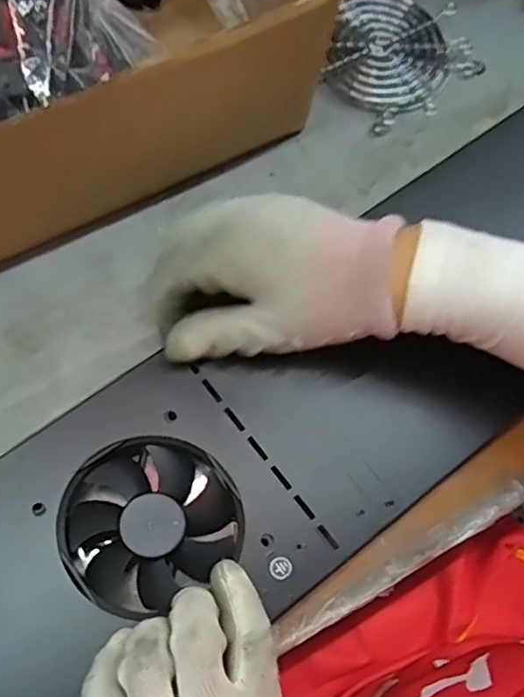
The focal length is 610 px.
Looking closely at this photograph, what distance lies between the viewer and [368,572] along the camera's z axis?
1.073 feet

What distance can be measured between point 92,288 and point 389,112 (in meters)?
0.231

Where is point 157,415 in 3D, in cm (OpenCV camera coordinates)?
(-5.6, 3.9, 32.3)

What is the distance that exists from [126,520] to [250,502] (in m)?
0.065

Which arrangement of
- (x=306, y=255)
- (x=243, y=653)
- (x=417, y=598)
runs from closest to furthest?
(x=243, y=653), (x=306, y=255), (x=417, y=598)

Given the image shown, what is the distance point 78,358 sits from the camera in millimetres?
360

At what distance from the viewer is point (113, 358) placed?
1.165 ft

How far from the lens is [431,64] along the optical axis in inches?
18.52

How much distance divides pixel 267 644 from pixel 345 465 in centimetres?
10.7

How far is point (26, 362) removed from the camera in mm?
356

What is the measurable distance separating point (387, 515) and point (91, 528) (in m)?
0.157

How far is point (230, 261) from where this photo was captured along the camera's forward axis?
33.0 cm

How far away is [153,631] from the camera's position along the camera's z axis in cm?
24.8

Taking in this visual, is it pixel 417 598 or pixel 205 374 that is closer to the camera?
pixel 205 374

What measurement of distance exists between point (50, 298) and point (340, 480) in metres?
0.202

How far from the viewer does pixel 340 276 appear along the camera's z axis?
0.315 m

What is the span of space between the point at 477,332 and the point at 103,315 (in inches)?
8.26

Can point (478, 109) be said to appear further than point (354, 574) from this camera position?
Yes

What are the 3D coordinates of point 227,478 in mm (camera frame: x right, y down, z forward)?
(-18, 71, 316)

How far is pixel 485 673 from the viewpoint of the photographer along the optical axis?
298 millimetres

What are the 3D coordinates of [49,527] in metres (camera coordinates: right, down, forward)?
(-0.107, 0.091, 0.292)

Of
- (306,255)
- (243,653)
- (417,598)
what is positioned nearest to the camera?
(243,653)
